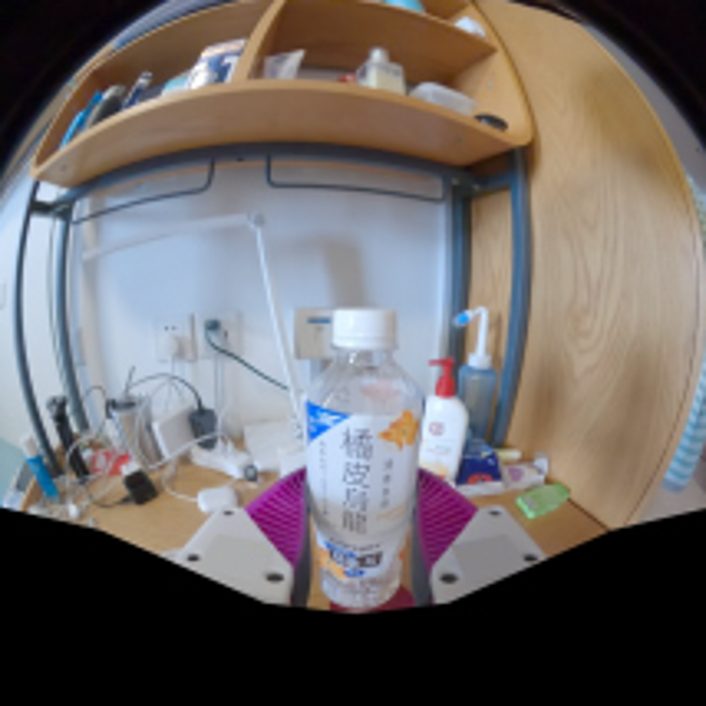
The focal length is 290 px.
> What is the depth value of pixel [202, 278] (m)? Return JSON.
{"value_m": 0.444}
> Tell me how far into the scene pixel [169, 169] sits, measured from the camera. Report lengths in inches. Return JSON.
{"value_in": 11.0}
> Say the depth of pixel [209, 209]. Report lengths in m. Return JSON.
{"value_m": 0.417}
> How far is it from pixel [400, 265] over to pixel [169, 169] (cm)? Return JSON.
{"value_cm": 45.3}
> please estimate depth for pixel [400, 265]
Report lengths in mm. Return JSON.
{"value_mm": 545}
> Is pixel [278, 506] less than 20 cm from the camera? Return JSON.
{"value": true}
